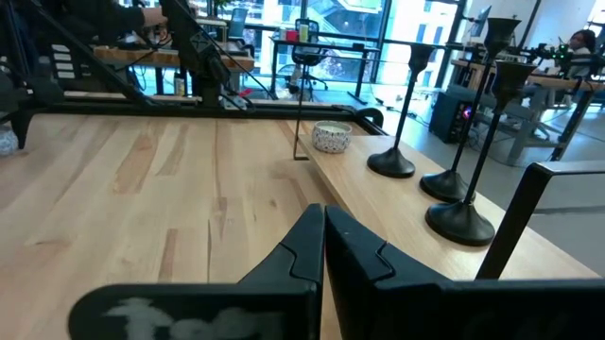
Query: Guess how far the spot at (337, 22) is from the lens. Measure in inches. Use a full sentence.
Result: Looking through the camera, the spot at (337, 22) is about 152.0 in away.
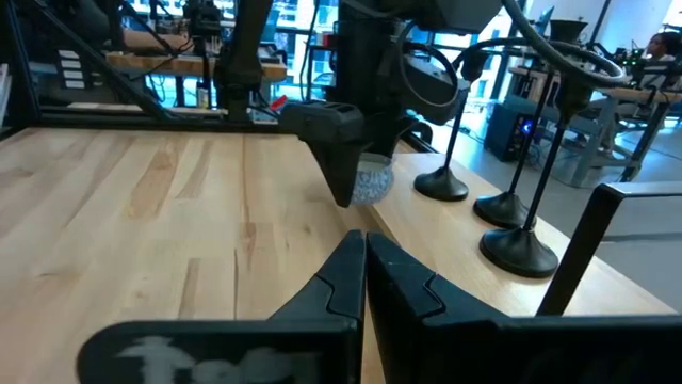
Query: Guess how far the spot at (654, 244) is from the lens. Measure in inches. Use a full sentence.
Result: Looking through the camera, the spot at (654, 244) is about 85.8 in away.
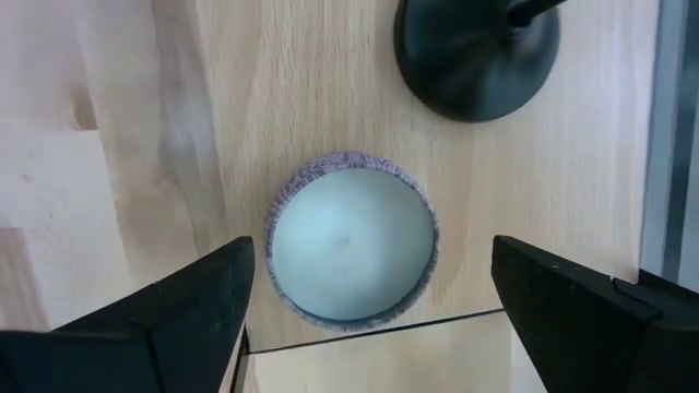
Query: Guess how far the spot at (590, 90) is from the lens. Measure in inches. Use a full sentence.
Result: Looking through the camera, the spot at (590, 90) is about 6.3 in away.
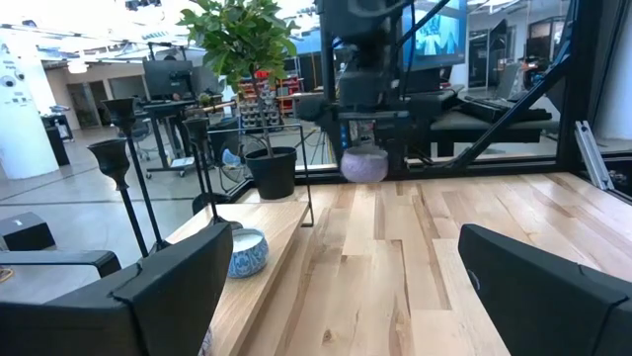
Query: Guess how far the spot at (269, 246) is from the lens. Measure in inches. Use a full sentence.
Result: Looking through the camera, the spot at (269, 246) is about 16.2 in away.
